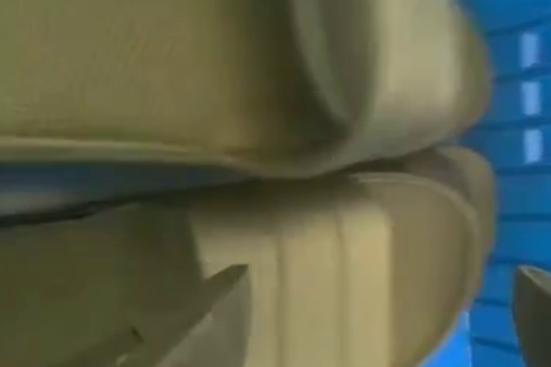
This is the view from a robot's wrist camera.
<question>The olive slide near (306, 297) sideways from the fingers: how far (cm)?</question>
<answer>left 2.0 cm</answer>
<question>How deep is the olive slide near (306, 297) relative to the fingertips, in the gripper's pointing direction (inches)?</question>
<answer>2.1 in</answer>
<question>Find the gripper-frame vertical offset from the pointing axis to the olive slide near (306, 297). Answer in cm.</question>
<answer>down 2.9 cm</answer>
